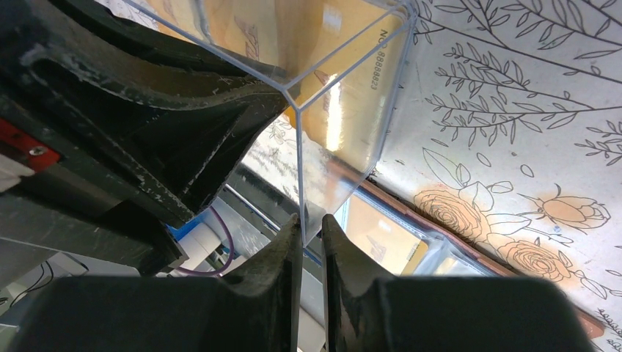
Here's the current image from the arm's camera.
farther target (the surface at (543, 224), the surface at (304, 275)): The surface at (304, 275).
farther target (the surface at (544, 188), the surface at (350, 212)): The surface at (350, 212).
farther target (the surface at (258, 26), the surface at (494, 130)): The surface at (258, 26).
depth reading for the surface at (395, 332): 1.2 inches.
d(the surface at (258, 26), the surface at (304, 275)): 14.2 inches.
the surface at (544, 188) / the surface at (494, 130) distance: 1.2 inches.
